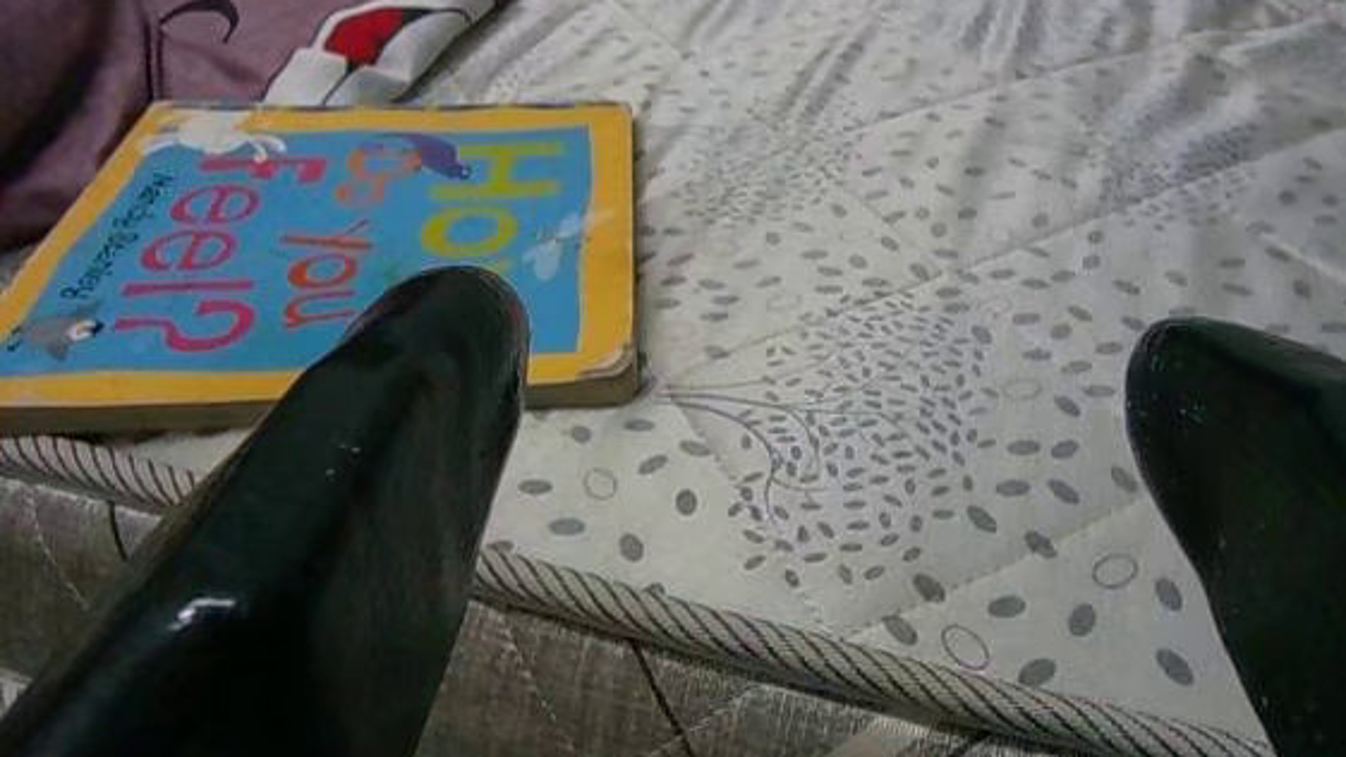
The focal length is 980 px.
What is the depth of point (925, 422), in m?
0.269
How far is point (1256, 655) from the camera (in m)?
0.079
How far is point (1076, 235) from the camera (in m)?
0.338
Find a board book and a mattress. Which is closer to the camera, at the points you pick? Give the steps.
Board book: pixel (235, 233), depth ≈ 33.0 cm
Mattress: pixel (1057, 37), depth ≈ 47.4 cm
Comparison: 33.0 < 47.4
Answer: board book
